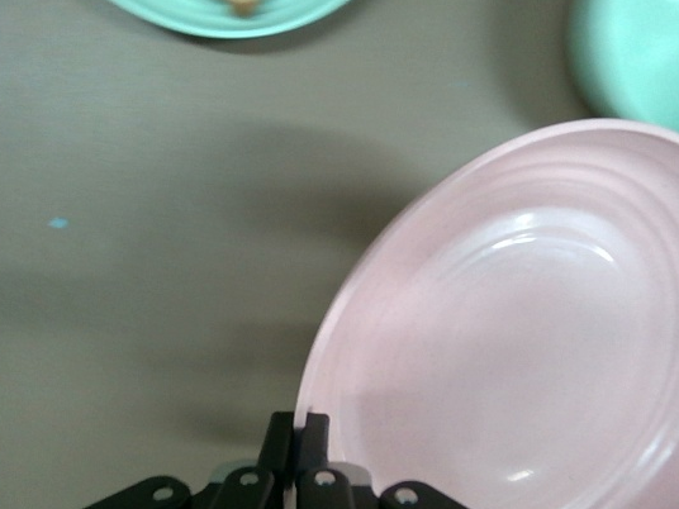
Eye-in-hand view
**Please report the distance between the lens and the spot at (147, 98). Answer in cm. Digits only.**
26.6

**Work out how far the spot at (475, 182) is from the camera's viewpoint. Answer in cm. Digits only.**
16.0

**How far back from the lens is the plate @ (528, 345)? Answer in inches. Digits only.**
7.8

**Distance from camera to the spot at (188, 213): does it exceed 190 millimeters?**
Yes.

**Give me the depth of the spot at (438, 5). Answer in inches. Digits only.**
11.0

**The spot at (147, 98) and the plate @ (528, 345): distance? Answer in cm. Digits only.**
22.8

